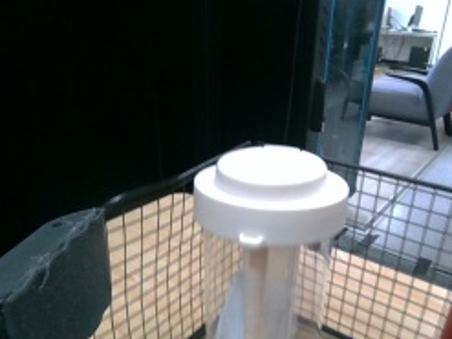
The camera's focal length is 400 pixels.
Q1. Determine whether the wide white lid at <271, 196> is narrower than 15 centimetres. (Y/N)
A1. Y

